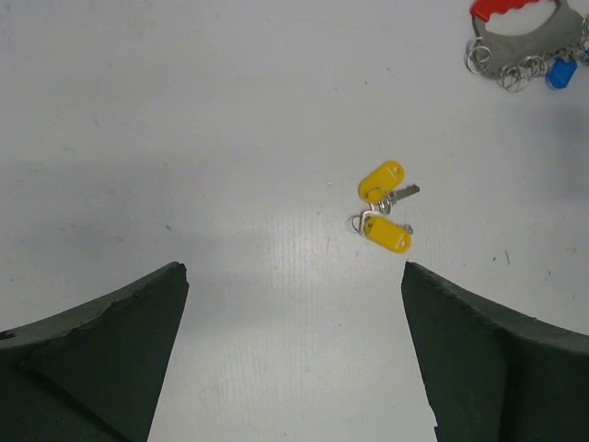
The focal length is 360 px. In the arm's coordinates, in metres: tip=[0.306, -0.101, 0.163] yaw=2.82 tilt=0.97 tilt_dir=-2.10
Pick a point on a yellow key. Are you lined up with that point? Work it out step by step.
Yellow key: pixel (387, 177)
Going straight down, the gripper lands at: (244, 257)
Error right in the picture ≈ 0.125 m
Error up in the picture ≈ 0.071 m
Picture right, in the arm's axes = (cos(yaw), sin(yaw)) = (cos(2.82), sin(2.82)) = (-0.949, 0.316)
Picture up, in the arm's axes = (-sin(yaw), cos(yaw)) = (-0.316, -0.949)
Move = error right × picture right + error up × picture up = 0.125 × (-0.949, 0.316) + 0.071 × (-0.316, -0.949) = (-0.141, -0.028) m
Goal = tip + move = (0.306, -0.101) + (-0.141, -0.028) = (0.165, -0.129) m
Length of the move = √((-0.141)² + (-0.028)²) = 0.144 m
Lined up (within 0.02 m)? 0.144 ≥ 0.02, so no
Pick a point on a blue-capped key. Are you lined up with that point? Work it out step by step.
Blue-capped key: pixel (563, 71)
Going straight down, the gripper lands at: (244, 257)
Error right in the picture ≈ 0.331 m
Error up in the picture ≈ 0.195 m
Picture right, in the arm's axes = (cos(yaw), sin(yaw)) = (cos(2.82), sin(2.82)) = (-0.949, 0.316)
Picture up, in the arm's axes = (-sin(yaw), cos(yaw)) = (-0.316, -0.949)
Move = error right × picture right + error up × picture up = 0.331 × (-0.949, 0.316) + 0.195 × (-0.316, -0.949) = (-0.376, -0.080) m
Goal = tip + move = (0.306, -0.101) + (-0.376, -0.080) = (-0.070, -0.181) m
Length of the move = √((-0.376)² + (-0.080)²) = 0.384 m
Lined up (within 0.02 m)? 0.384 ≥ 0.02, so no
